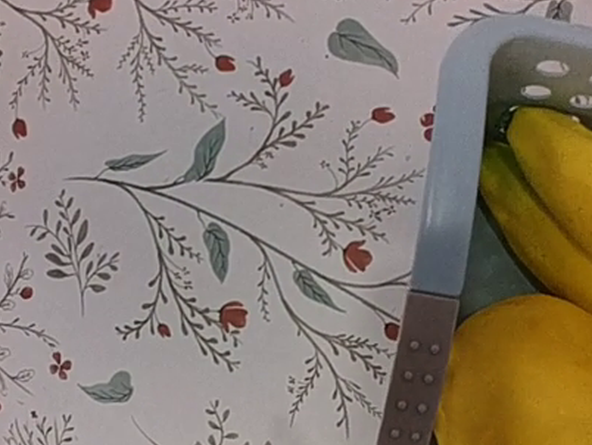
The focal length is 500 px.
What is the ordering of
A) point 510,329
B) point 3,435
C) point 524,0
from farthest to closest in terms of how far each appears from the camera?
point 3,435, point 524,0, point 510,329

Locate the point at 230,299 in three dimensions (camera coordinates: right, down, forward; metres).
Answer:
(-0.025, 0.030, 0.193)

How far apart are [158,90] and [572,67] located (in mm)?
163

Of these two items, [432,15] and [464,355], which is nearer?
[464,355]

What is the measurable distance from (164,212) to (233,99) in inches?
2.14

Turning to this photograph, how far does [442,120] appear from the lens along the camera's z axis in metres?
0.10

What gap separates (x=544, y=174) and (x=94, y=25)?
0.677 feet

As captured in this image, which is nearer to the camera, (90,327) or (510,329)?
(510,329)

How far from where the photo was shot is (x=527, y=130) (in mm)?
129

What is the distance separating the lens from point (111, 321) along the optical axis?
0.660 feet

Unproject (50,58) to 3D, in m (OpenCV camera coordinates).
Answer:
(-0.121, -0.084, 0.222)

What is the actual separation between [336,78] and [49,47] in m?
0.15

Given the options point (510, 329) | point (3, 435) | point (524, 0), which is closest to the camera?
point (510, 329)

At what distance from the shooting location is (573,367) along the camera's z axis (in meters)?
0.11

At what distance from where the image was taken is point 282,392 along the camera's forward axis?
0.18 meters

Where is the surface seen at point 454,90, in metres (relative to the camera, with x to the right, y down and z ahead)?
(0.034, -0.028, 0.102)

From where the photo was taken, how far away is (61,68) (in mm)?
220

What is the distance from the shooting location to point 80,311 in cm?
20.4

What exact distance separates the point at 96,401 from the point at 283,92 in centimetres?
15.4

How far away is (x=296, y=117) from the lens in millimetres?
195

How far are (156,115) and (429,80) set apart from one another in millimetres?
114

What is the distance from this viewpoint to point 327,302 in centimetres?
18.6
